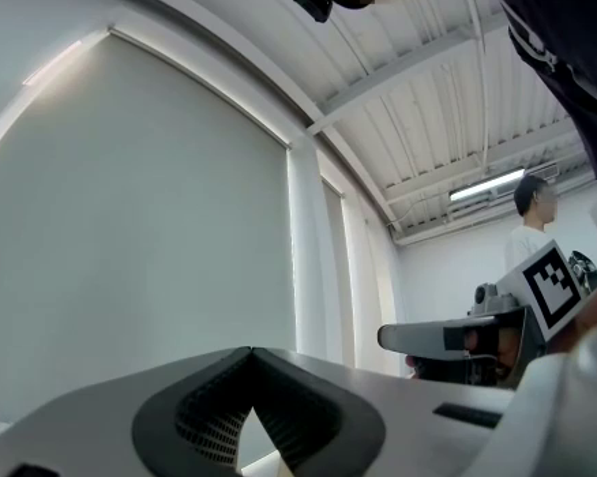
- sensor-to-spot at (365, 161) distance: 2465 mm.
- sensor-to-spot at (72, 165) distance: 423 mm.
- sensor-to-spot at (338, 222) distance: 2206 mm.
- sensor-to-spot at (241, 196) distance: 1105 mm.
- sensor-to-spot at (92, 117) distance: 493 mm.
- sensor-to-spot at (361, 363) distance: 1777 mm.
